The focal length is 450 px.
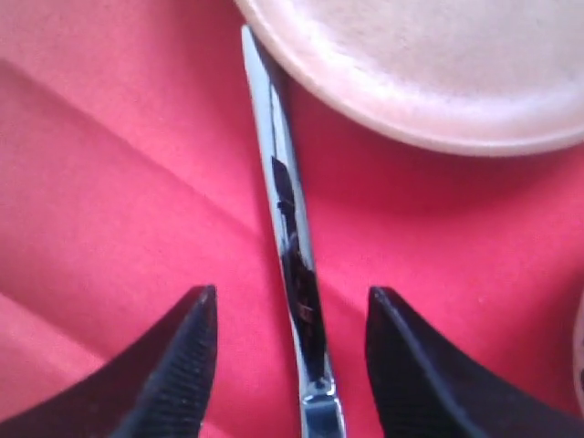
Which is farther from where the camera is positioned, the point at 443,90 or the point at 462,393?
the point at 443,90

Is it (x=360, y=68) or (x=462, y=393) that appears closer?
(x=462, y=393)

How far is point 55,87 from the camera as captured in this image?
0.422 ft

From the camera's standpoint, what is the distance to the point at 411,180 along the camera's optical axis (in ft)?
0.440

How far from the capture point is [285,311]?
13.3 centimetres

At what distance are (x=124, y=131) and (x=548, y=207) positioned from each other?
127 millimetres

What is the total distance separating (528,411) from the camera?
0.217 ft

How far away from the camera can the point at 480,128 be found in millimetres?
126

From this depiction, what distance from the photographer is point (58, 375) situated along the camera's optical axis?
130 mm

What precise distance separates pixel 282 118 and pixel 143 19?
0.164 ft

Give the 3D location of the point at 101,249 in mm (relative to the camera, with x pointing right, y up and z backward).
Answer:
(-54, -15, -130)

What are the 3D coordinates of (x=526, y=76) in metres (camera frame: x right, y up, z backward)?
(0.066, 0.034, -0.127)

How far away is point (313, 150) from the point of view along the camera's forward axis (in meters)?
0.133

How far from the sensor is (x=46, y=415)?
0.062 metres

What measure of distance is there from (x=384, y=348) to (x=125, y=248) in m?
0.077

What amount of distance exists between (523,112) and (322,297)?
77 mm

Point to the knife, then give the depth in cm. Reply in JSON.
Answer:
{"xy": [275, 155], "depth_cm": 12.6}
